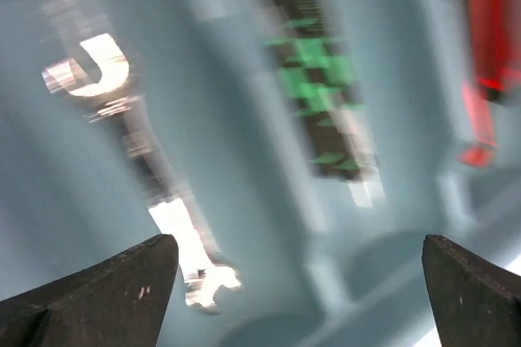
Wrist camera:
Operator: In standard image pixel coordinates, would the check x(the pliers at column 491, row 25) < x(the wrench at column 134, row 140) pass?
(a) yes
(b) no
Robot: b
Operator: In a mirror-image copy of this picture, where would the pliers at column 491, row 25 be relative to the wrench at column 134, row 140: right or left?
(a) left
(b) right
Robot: a
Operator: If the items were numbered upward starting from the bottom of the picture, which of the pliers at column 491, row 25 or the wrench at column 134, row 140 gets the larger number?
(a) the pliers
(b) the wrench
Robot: a
